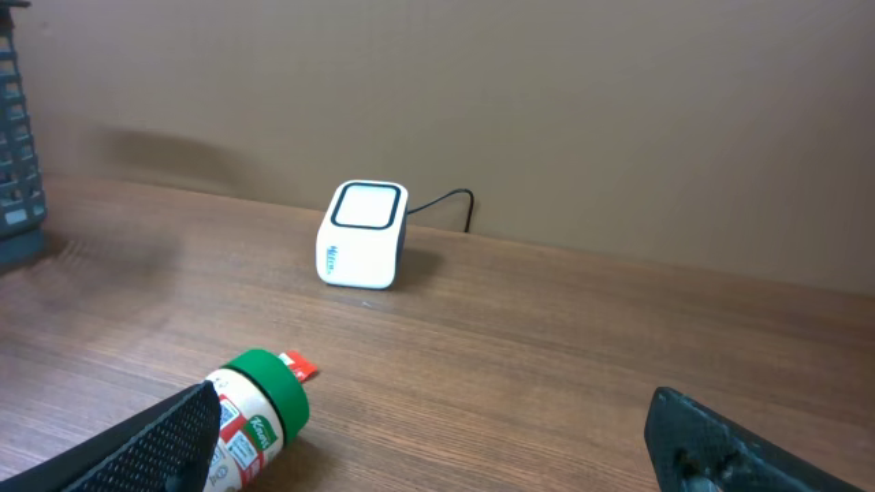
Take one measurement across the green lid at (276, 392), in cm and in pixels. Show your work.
True size ≈ 5.7 cm
Endpoints: (246, 352), (302, 427)
Apparent size = √((302 − 246)² + (427 − 352)²) = 94 px
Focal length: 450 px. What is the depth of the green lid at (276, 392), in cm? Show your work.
Distance = focal length × true size / apparent size = 450 × 5.7 / 94 = 27.3 cm
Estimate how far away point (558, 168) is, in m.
0.579
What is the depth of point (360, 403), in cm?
34.3
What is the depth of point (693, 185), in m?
0.544
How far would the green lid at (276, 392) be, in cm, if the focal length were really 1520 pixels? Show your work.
Distance = focal length × true size / apparent size = 1520 × 5.7 / 94 = 92.2 cm
